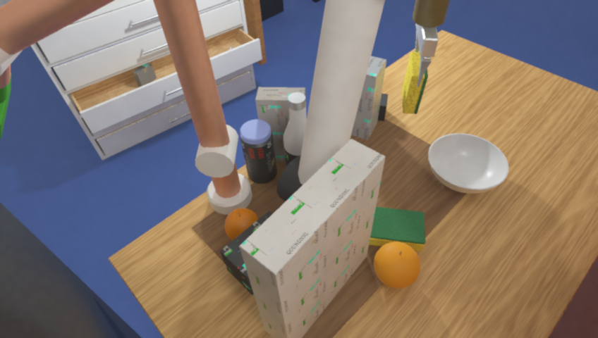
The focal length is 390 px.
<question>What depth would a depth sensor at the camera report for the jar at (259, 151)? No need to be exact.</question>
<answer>0.76 m or so.</answer>
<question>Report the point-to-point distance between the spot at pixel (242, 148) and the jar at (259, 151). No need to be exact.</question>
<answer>Close to 0.04 m.</answer>
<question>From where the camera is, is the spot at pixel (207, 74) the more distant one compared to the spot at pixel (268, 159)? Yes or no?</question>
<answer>no</answer>
